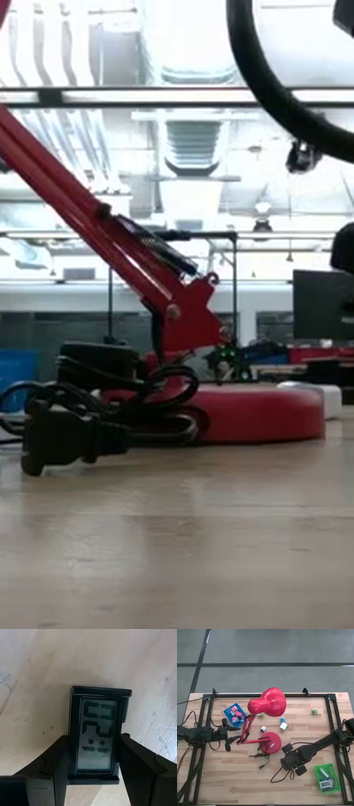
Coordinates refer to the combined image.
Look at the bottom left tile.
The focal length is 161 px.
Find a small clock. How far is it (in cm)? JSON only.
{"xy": [96, 735], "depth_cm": 9.8}
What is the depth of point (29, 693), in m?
0.10
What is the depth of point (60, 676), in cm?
10.0
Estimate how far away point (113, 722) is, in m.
0.10
